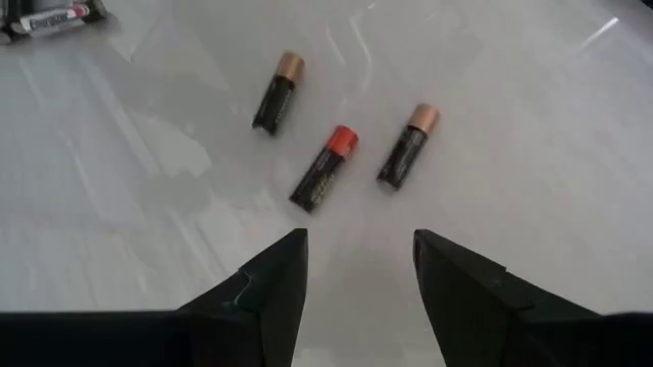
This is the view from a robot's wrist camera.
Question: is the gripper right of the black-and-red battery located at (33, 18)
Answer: yes

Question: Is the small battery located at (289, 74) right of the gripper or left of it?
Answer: left

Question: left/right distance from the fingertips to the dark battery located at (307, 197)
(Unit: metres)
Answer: left by 0.022 m

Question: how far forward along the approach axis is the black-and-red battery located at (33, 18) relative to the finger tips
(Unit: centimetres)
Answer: about 15.0 cm

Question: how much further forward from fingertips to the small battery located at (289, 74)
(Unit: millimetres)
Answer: about 104 mm

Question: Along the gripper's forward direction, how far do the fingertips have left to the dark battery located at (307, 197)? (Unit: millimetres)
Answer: about 59 mm

